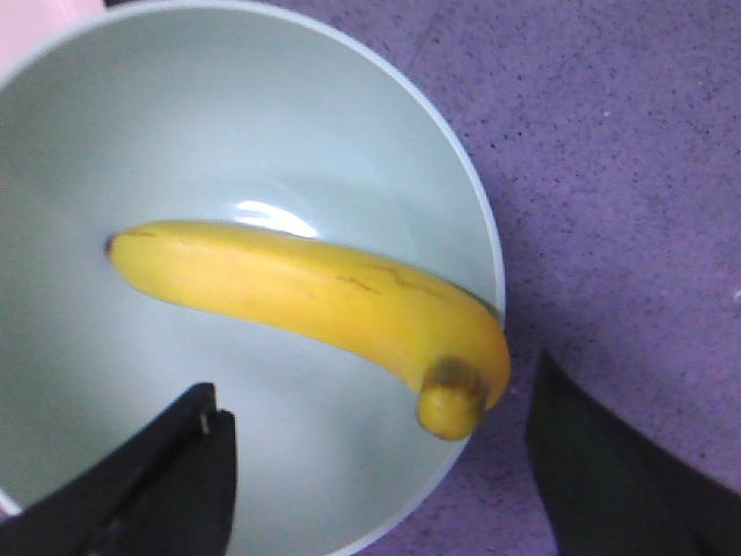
Estimate how much forward motion is left before the fingertips draw level with the bowl @ (222, 110).
15.6 centimetres.
Estimate how much forward motion is left before the fingertips draw level with the yellow banana @ (366, 304).
9.9 centimetres.
What's the left-right and up-down distance between where the gripper is pointing and the bowl @ (222, 110)?
6.6 centimetres left, then 4.6 centimetres up.
The yellow banana @ (366, 304) sideways from the fingers: how far?
0.4 centimetres left.
